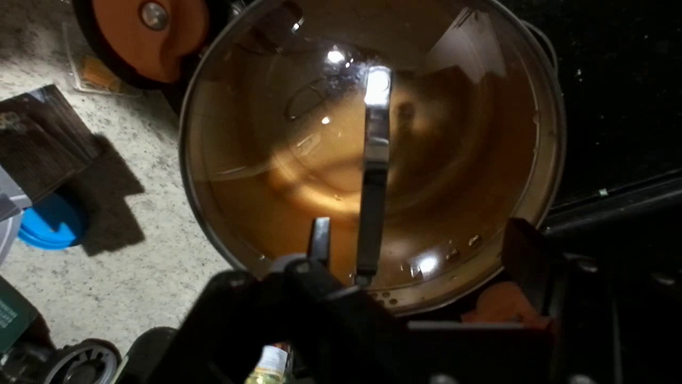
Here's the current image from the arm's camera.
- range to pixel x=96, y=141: 42.7 centimeters
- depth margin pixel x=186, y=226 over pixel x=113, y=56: 28.8 centimeters
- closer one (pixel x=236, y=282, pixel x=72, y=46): pixel x=236, y=282
